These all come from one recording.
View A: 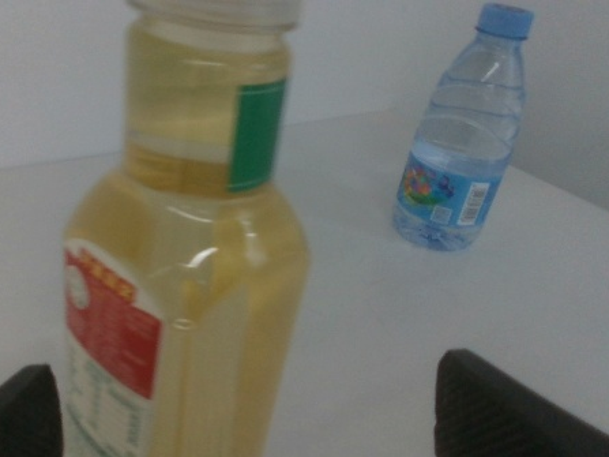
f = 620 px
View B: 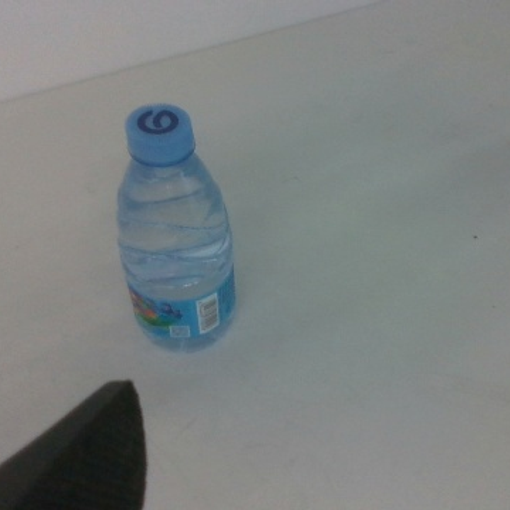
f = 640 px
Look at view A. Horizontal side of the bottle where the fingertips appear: left
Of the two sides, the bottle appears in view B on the left.
